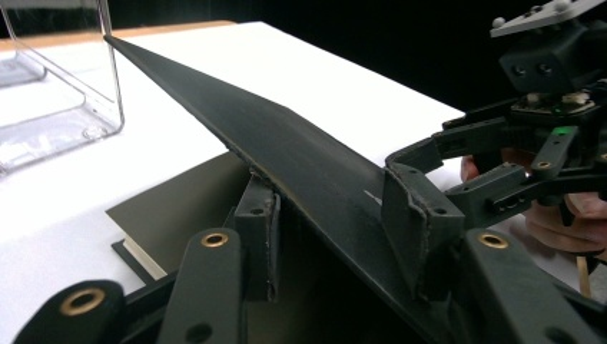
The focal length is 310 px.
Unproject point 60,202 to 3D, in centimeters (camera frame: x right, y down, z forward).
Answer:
(-14.2, 1.8, 18.0)

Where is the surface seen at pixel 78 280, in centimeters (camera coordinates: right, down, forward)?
(-11.0, 5.2, 15.0)

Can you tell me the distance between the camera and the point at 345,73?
44.5cm

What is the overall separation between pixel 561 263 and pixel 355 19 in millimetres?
1213

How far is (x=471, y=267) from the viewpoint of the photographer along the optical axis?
6.3 cm

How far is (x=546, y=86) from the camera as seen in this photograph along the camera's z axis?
0.191 metres

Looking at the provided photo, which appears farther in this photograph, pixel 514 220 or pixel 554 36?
pixel 514 220

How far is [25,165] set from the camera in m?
0.194

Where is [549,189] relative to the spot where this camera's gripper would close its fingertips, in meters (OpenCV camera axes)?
(0.107, 0.001, 0.034)

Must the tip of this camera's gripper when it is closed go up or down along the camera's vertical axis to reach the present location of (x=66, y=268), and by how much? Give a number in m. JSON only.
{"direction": "down", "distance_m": 0.040}

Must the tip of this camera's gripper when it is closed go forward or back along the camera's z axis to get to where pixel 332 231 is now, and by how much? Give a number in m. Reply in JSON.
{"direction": "back", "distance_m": 0.029}

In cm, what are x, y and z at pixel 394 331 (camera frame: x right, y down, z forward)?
(4.5, 7.9, 15.4)

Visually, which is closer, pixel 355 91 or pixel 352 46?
pixel 355 91

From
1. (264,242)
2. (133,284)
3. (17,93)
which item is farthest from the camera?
(17,93)

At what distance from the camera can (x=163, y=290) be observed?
0.067m

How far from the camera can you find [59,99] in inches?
9.84

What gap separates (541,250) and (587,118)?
11.5cm

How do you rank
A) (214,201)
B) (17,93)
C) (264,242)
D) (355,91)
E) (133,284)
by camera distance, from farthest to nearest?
(355,91) → (17,93) → (214,201) → (133,284) → (264,242)

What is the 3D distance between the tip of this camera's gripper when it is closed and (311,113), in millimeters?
228

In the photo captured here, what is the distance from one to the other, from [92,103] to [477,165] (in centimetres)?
31.0

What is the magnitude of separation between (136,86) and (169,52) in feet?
0.309

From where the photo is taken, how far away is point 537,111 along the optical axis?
191mm

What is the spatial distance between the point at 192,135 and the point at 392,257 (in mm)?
211

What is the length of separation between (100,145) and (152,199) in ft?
0.247

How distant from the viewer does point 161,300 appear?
66 mm

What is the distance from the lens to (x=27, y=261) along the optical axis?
0.496 feet
